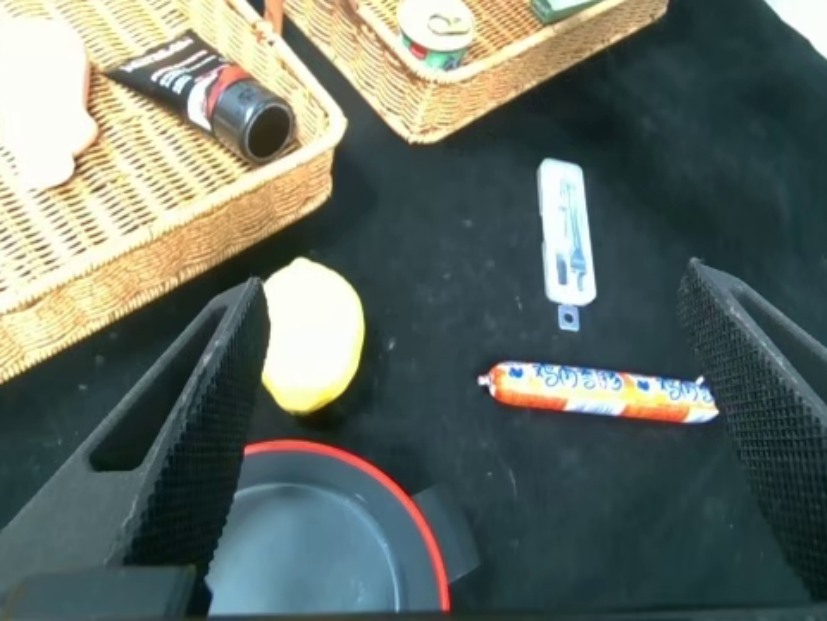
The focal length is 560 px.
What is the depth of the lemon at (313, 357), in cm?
30.9
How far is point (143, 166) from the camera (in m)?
0.364
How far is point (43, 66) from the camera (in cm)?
34.1
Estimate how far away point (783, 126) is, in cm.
57.2
